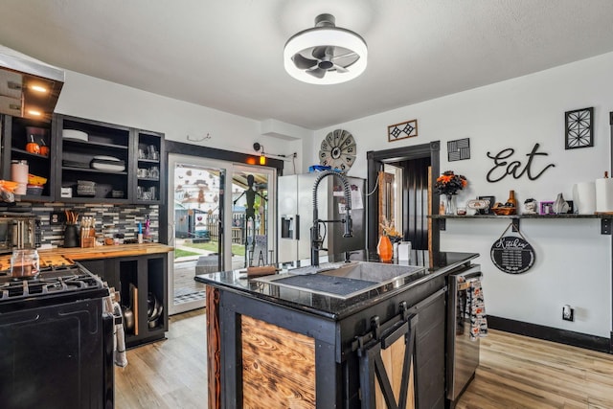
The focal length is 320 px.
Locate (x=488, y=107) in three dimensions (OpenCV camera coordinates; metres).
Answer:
(2.03, -1.07, 3.51)

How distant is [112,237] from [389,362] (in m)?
3.17

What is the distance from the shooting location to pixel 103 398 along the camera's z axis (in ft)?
5.61

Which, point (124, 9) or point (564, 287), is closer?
point (124, 9)

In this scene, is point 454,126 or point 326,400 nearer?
point 326,400

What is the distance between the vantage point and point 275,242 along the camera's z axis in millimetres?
4832

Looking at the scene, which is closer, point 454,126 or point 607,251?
point 607,251

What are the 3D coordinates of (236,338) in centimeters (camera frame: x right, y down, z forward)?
(-33, 62, 146)

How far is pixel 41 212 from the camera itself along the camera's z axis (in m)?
2.96

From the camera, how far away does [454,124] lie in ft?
12.4

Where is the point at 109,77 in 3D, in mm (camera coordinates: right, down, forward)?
(-2026, -1311, 3252)

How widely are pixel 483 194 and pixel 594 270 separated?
1.16 meters

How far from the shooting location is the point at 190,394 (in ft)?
7.13

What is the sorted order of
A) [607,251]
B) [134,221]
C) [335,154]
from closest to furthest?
[607,251], [134,221], [335,154]

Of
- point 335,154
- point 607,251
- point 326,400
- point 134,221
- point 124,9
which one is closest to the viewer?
point 326,400

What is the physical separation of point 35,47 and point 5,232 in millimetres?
1561

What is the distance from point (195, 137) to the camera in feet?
13.4

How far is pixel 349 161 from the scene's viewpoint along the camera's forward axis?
4.84m

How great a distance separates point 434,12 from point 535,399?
107 inches

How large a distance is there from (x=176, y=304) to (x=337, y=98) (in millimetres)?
3206

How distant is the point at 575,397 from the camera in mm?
2117

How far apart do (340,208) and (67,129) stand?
3106mm

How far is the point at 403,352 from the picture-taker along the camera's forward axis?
4.68 feet
